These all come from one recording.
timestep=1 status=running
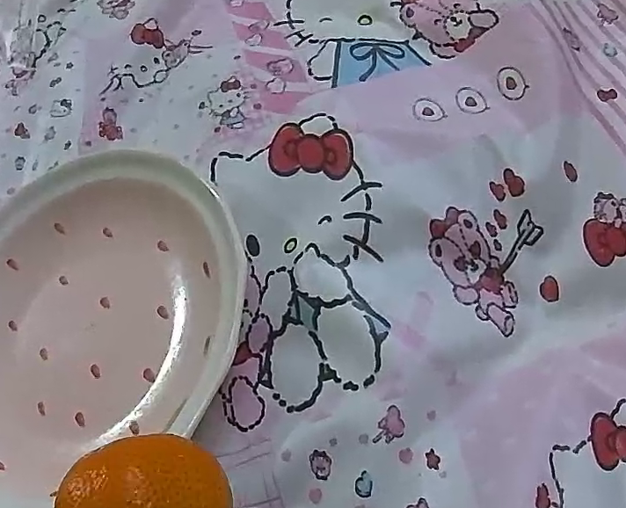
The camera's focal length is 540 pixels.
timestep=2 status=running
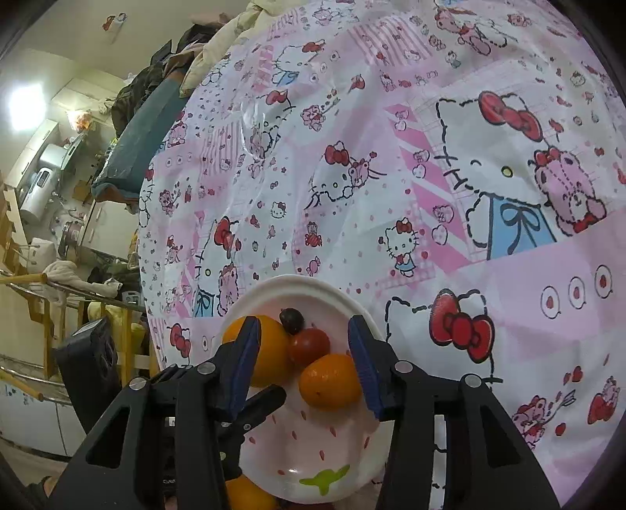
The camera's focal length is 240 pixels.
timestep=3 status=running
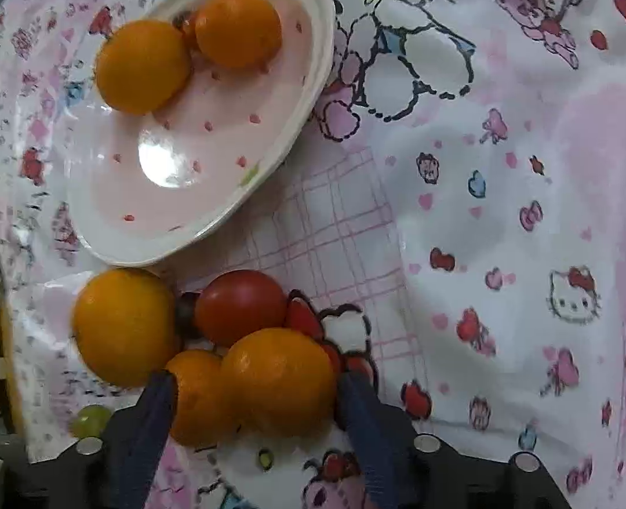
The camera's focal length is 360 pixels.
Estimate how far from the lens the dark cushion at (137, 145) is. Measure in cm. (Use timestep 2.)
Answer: 39.2 centimeters
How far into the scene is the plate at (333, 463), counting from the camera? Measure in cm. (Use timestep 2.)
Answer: 13.8 centimeters
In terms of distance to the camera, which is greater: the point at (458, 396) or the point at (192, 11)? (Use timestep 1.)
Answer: the point at (192, 11)
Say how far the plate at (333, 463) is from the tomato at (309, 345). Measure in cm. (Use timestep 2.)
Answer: 10.2 centimeters
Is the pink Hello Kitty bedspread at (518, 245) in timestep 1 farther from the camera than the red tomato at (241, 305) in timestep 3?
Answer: yes
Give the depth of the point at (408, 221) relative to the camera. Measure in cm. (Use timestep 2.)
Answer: 15.2 centimeters
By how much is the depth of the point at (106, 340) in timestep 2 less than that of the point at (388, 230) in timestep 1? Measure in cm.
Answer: 8.2 centimeters
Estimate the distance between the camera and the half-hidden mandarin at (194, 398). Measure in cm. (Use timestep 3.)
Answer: 12.7 centimeters
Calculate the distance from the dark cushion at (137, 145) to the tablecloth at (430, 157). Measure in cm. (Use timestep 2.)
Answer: 54.8 centimeters
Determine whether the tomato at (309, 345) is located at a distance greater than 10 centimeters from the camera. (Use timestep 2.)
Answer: yes
